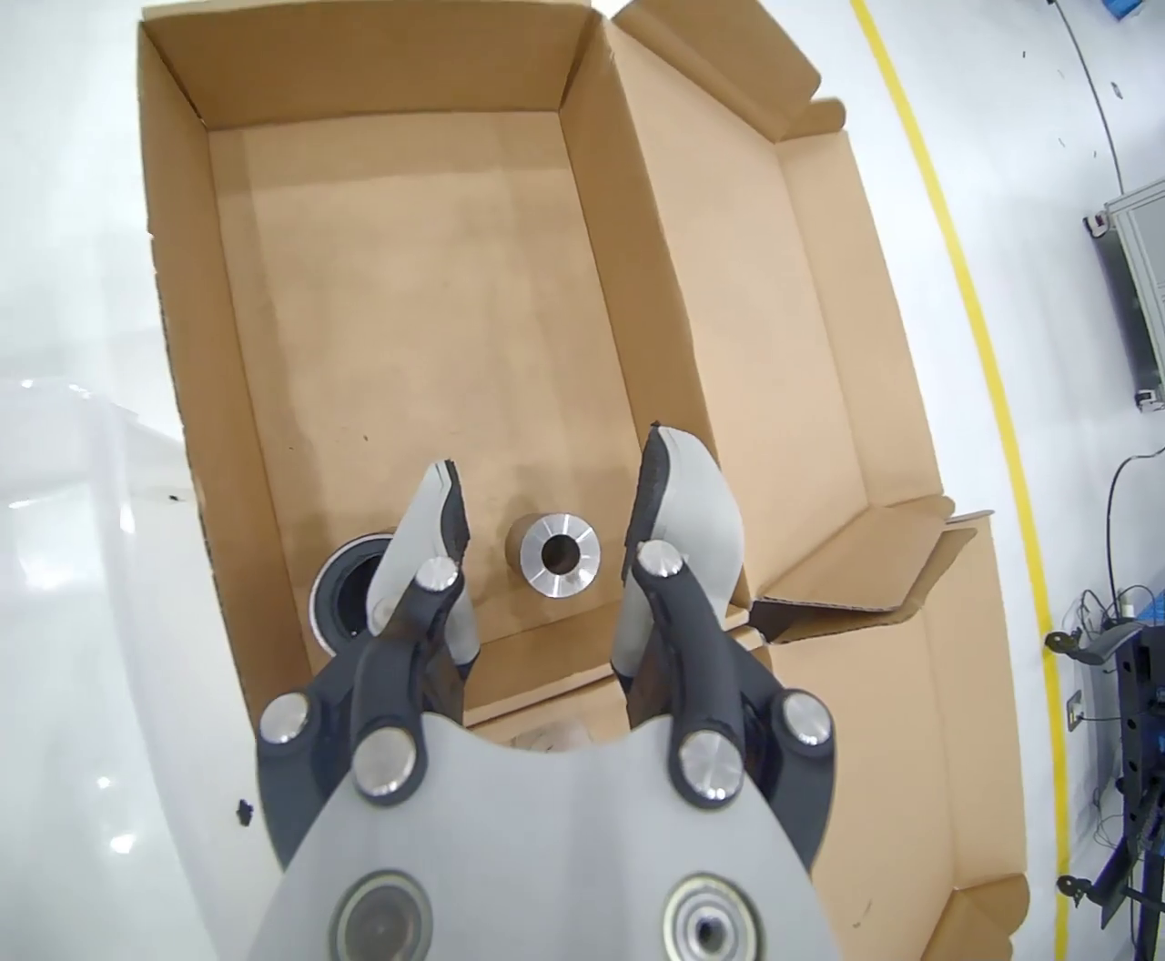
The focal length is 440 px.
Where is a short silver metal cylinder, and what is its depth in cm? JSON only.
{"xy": [556, 555], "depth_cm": 20.7}
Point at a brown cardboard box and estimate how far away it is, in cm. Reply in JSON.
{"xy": [499, 238], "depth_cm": 25.3}
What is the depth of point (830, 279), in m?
0.337
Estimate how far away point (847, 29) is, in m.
1.324
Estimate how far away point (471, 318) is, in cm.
24.6
